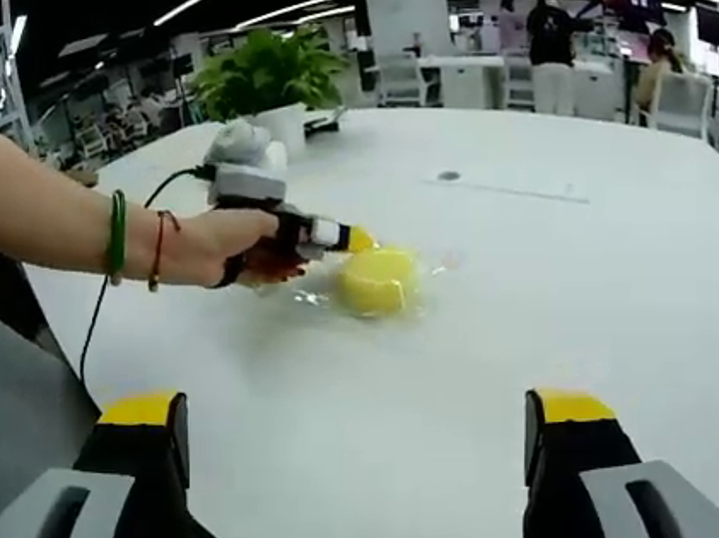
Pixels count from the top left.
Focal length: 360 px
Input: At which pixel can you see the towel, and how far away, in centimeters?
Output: I don't see the towel anywhere in the frame.
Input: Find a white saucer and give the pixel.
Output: This photo doesn't show any white saucer.
